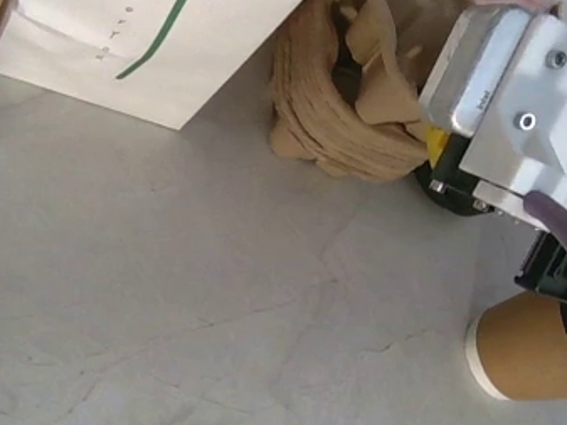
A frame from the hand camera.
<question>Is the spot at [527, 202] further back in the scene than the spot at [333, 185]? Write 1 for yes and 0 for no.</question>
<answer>0</answer>
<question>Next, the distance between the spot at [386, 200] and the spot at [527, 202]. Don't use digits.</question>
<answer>Two hundred seventy-one millimetres</answer>
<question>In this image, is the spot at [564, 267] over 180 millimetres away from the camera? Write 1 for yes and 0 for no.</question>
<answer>1</answer>
